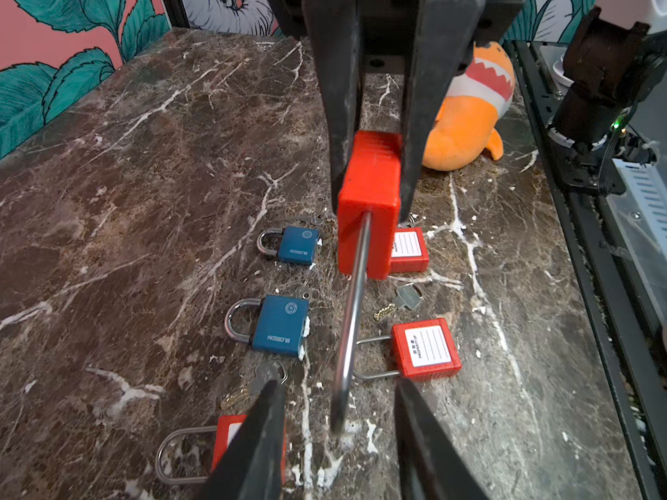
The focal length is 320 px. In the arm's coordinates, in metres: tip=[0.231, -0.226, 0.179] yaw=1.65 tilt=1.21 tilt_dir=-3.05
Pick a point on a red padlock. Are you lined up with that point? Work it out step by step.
Red padlock: pixel (410, 252)
Where the gripper would land if it went straight down: (333, 397)
Error right in the image ≈ 0.069 m
Error up in the image ≈ 0.155 m
Image right, in the arm's axes = (cos(yaw), sin(yaw)) = (cos(1.65), sin(1.65)) = (-0.079, 0.997)
Image up, in the arm's axes = (-sin(yaw), cos(yaw)) = (-0.997, -0.079)
Move = error right × image right + error up × image up = 0.069 × (-0.079, 0.997) + 0.155 × (-0.997, -0.079) = (-0.160, 0.057) m
Goal = tip + move = (0.231, -0.226) + (-0.160, 0.057) = (0.071, -0.169) m
Length of the move = √((-0.160)² + 0.057²) = 0.170 m
Lined up (within 0.02 m)? 0.170 ≥ 0.02, so no
